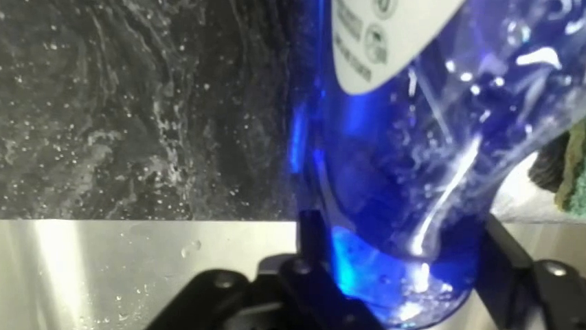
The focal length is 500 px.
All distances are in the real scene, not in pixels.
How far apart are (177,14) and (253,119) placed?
0.155 feet

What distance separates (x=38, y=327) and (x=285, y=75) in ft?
1.020

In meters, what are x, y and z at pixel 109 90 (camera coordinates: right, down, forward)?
(-0.068, -0.028, 0.192)

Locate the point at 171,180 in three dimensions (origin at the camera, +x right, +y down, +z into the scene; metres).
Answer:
(-0.050, 0.007, 0.211)

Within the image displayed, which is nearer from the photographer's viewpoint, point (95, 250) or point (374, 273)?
point (374, 273)

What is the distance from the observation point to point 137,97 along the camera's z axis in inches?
7.62

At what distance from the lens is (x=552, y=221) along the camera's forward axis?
233 millimetres

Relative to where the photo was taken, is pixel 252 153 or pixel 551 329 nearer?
pixel 551 329

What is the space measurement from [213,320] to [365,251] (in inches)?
2.38

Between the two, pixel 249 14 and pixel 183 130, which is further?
pixel 183 130

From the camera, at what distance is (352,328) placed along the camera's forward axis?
9.3 cm

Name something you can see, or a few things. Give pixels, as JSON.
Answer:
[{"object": "white label", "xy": [398, 6]}]

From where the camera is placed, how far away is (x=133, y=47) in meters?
0.184

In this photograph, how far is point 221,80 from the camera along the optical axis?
19.2 cm

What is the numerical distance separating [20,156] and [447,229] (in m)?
0.164

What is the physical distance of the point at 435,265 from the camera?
0.148 meters

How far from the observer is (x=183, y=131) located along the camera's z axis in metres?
0.201

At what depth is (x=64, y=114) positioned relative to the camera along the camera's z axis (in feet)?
0.641
